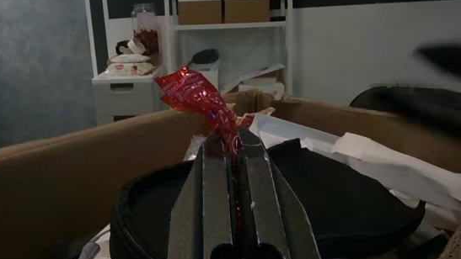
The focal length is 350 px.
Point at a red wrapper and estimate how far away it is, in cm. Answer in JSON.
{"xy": [199, 97], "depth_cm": 8.9}
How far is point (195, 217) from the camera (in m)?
0.07
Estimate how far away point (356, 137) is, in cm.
34.4
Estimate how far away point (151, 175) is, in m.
0.18
